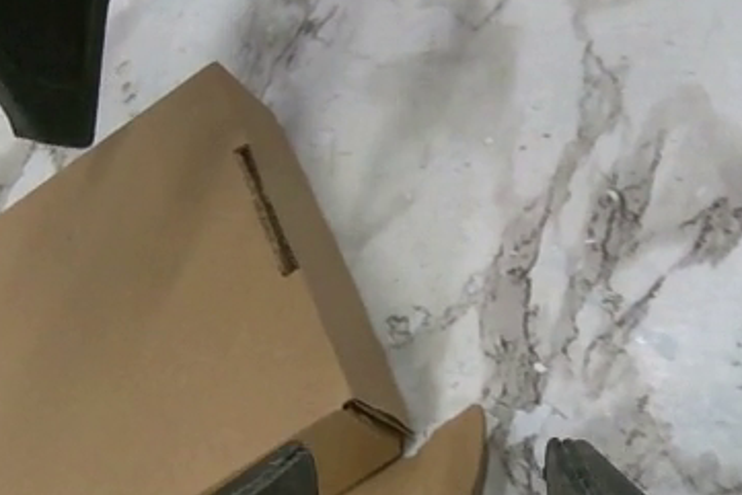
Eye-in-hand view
Still short of the box near 155,321 after the jaws advance 4.8cm straight ahead? Answer: yes
You're trying to reach the box near 155,321. Move left or right? Answer: left
